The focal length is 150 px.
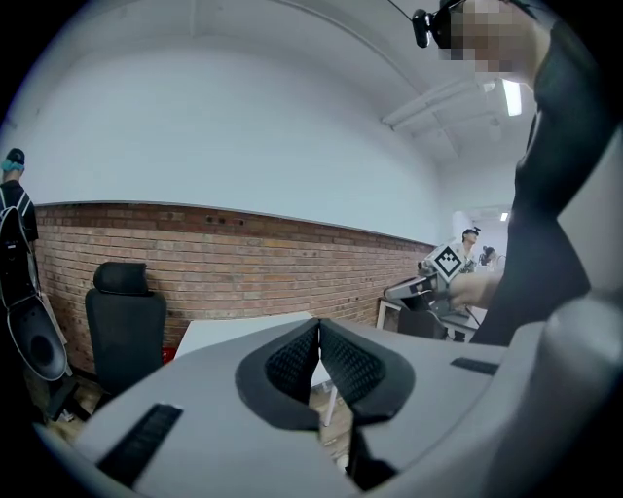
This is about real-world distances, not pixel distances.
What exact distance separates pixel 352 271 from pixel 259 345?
1.33m

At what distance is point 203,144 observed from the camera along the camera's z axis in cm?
60.2

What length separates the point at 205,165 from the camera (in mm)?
625

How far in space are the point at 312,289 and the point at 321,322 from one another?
106.1 cm

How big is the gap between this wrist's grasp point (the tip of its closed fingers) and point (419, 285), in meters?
0.30

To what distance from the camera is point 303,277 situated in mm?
1088

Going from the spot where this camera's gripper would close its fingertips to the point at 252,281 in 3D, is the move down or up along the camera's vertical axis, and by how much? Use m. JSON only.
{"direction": "down", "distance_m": 0.163}

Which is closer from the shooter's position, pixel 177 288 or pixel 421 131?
pixel 177 288

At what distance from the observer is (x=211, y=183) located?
0.65 metres

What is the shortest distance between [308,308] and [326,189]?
3.000 feet

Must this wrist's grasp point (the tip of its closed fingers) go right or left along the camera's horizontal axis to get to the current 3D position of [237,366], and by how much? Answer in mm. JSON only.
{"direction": "left", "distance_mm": 42}

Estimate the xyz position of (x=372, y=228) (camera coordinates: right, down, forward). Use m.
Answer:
(0.515, -0.179, 1.221)

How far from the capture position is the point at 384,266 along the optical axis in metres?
1.56

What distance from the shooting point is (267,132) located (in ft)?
2.50

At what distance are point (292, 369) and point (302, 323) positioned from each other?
3.2 cm

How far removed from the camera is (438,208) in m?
2.10

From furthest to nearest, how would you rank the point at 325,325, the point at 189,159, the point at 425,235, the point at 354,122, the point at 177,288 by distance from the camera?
1. the point at 425,235
2. the point at 354,122
3. the point at 177,288
4. the point at 189,159
5. the point at 325,325

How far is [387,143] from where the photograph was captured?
52.78 inches

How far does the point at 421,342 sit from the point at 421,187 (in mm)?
2436

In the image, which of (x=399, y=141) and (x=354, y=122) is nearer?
(x=354, y=122)

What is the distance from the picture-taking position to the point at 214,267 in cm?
79.8

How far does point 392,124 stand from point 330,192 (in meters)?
1.43

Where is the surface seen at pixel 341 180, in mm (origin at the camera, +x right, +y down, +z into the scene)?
(211, -516, 1040)

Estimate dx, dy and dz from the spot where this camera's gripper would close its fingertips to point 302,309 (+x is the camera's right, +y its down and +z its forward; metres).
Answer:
(-0.092, 0.423, 0.980)

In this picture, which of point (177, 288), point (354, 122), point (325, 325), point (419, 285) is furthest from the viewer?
point (354, 122)

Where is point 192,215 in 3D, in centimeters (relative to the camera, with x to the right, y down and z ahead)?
(-72.0, -19.9, 72.2)

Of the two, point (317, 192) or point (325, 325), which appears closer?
point (325, 325)
